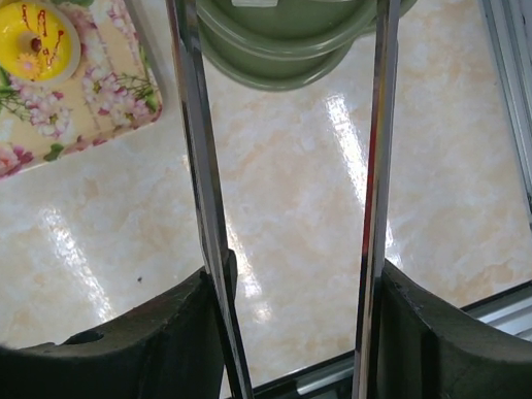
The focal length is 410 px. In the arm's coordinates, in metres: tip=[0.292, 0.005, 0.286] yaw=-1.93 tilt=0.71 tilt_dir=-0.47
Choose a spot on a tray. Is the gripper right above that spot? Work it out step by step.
Tray: at (34, 123)
Going straight down, the gripper lands at: (278, 178)
Error right in the image ~ -0.230 m
Error up in the image ~ 0.054 m
Image right, in the arm's axes = (cos(yaw), sin(yaw)) = (cos(-1.93), sin(-1.93)) = (-0.352, -0.936)
Image up, in the arm's axes = (-sin(yaw), cos(yaw)) = (0.936, -0.352)
Move = error right * image right + error up * image up = -0.230 * (-0.352, -0.936) + 0.054 * (0.936, -0.352) = (0.132, 0.196) m
Goal = tip + move = (0.292, 0.005) + (0.132, 0.196) = (0.424, 0.201) m
Distance to move = sqrt(0.132**2 + 0.196**2) = 0.236 m
Lined up (within 0.02 m)? 0.236 >= 0.02, so no
